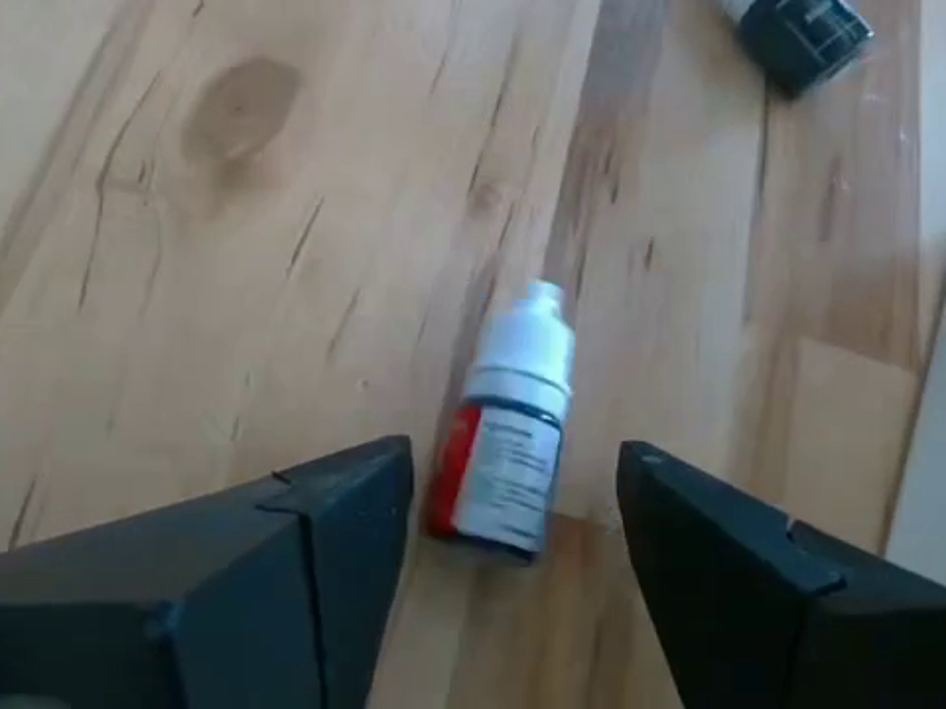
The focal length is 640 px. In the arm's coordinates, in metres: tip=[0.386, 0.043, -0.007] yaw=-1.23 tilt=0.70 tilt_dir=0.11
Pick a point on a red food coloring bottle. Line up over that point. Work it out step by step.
Red food coloring bottle: at (505, 451)
Where the gripper would land: (522, 464)
Gap right in the picture: about -0.007 m
Gap up in the picture: about -0.001 m
Picture right, in the arm's axes = (cos(yaw), sin(yaw)) = (cos(-1.23), sin(-1.23)) = (0.334, -0.942)
Picture up, in the arm's axes = (-sin(yaw), cos(yaw)) = (0.942, 0.334)
Move = gap right * picture right + gap up * picture up = -0.007 * (0.334, -0.942) + (-0.001) * (0.942, 0.334) = (-0.003, 0.006) m
Goal = tip + move = (0.386, 0.043) + (-0.003, 0.006) = (0.383, 0.049) m
Distance to move = sqrt((-0.003)^2 + 0.006^2) = 0.007 m
Already lined up (within 0.02 m)? 0.007 < 0.02, so yes
